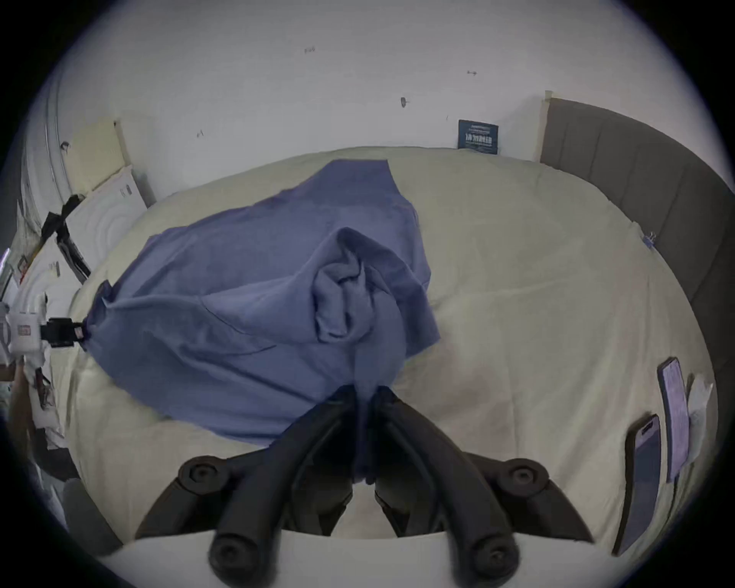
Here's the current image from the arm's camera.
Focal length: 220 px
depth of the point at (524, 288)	17.9cm.
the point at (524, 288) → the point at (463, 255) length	7.4cm.
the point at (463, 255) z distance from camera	21.8cm.
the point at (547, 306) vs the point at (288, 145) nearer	The point at (547, 306).
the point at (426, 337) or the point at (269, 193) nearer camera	The point at (426, 337).
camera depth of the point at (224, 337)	16.4cm.
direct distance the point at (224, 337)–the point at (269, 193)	38.6cm.
